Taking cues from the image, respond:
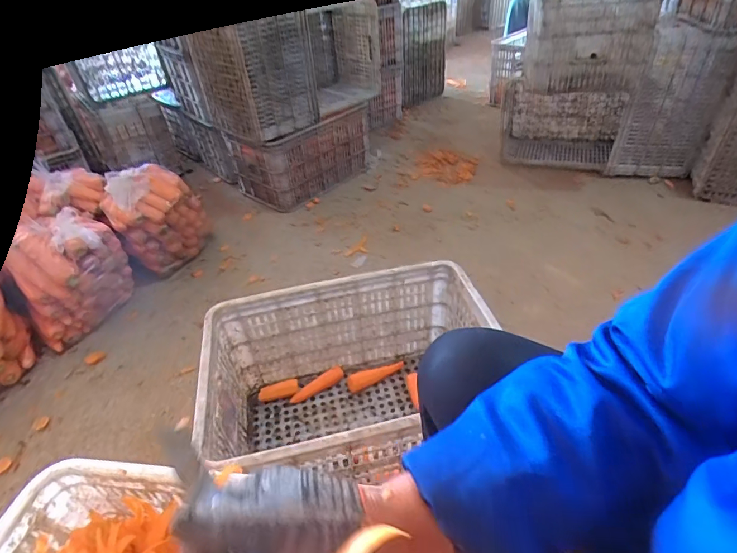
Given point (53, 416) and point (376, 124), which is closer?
point (53, 416)

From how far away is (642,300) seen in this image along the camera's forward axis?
12.42 inches

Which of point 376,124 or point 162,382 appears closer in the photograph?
point 162,382

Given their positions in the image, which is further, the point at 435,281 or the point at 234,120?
the point at 234,120

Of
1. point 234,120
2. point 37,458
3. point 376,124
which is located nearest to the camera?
point 37,458

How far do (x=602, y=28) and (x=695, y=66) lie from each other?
0.367 metres

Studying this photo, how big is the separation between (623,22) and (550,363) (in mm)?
1250

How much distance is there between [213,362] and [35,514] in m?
0.306

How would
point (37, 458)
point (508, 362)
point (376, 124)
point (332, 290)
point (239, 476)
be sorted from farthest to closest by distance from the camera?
1. point (376, 124)
2. point (37, 458)
3. point (332, 290)
4. point (239, 476)
5. point (508, 362)

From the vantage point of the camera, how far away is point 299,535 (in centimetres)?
26.0

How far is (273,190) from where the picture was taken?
1785mm

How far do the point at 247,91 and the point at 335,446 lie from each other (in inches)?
53.93

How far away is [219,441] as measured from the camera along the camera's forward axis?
28.06 inches

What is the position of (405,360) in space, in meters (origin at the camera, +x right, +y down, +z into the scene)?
(0.092, 0.210, 1.072)

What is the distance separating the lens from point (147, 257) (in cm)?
141.1

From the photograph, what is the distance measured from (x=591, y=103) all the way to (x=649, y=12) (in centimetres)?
68.3

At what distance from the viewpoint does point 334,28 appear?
2.424m

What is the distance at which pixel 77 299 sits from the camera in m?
1.191

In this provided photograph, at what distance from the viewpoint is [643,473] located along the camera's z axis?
0.281 metres

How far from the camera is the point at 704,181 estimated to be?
1.476 metres

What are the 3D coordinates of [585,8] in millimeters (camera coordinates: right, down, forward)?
(560, -691, 1099)

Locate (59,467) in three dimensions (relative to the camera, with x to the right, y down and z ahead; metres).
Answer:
(-0.414, 0.256, 0.571)

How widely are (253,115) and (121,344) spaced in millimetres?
914
